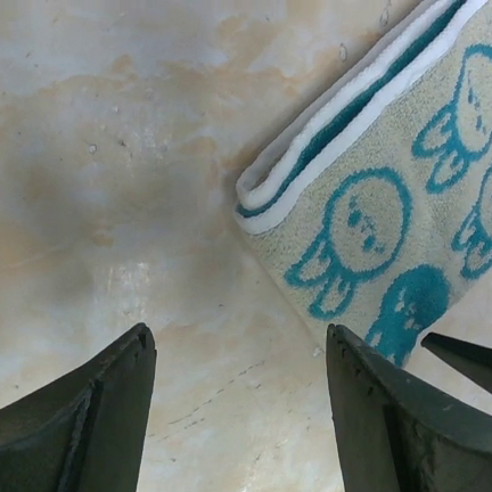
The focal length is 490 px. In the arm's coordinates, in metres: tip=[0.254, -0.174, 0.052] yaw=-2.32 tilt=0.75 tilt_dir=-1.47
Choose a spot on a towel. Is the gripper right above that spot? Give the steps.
Towel: at (413, 171)
Where the gripper would land: (180, 294)
Error right in the image ≈ 0.105 m
Error up in the image ≈ 0.040 m
Image right, in the arm's axes = (cos(yaw), sin(yaw)) = (cos(-2.32), sin(-2.32)) = (-0.681, -0.732)
Image up, in the arm's axes = (-sin(yaw), cos(yaw)) = (0.732, -0.681)
Move = error right × image right + error up × image up = 0.105 × (-0.681, -0.732) + 0.040 × (0.732, -0.681) = (-0.042, -0.104) m
Goal = tip + move = (0.254, -0.174) + (-0.042, -0.104) = (0.212, -0.278) m
Distance to move = √((-0.042)² + (-0.104)²) = 0.112 m
Lined up (within 0.02 m)? 0.112 ≥ 0.02, so no
